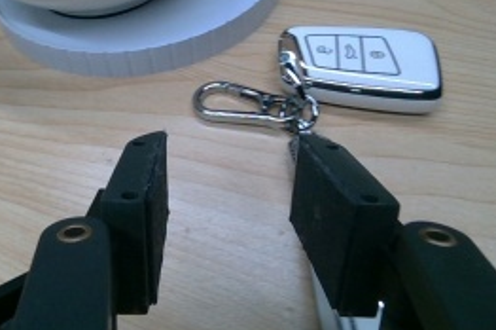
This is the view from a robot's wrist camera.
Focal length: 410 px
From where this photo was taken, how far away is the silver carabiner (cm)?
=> 17.3 cm
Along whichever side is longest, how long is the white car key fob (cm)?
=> 6.3 cm
